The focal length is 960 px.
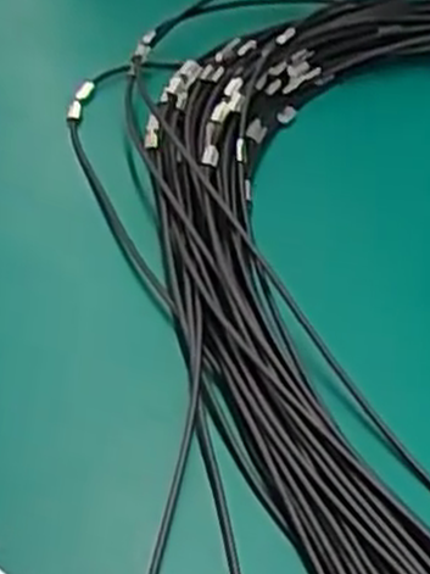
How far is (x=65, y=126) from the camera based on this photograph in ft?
2.049

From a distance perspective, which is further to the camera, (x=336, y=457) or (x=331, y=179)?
(x=331, y=179)

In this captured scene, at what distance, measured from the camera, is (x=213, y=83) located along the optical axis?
24.85 inches

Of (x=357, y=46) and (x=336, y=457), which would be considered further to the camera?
(x=357, y=46)

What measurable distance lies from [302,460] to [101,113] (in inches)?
11.51

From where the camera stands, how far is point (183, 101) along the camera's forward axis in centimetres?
62.6

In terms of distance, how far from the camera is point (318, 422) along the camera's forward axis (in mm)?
442

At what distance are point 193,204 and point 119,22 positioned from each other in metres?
0.194

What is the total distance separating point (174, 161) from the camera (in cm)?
56.7

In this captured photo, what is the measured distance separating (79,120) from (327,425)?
0.284 meters

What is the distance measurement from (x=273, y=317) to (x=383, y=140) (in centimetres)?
26.7

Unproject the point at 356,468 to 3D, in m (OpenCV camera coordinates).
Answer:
(0.064, 0.082, 0.432)

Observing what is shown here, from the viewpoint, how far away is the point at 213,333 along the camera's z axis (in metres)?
0.486

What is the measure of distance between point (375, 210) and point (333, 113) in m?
0.084

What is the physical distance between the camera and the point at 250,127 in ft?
2.032

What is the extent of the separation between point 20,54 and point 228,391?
317mm

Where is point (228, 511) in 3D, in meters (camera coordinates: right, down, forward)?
(0.006, 0.105, 0.443)

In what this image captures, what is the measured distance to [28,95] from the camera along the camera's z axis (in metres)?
0.643

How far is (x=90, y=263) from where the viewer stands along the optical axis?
0.555 metres

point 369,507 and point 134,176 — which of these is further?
point 134,176

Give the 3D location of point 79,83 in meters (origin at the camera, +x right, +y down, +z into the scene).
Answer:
(-0.086, -0.127, 0.636)

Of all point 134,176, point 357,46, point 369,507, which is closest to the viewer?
point 369,507

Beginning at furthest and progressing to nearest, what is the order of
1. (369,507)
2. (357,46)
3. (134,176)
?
(357,46), (134,176), (369,507)
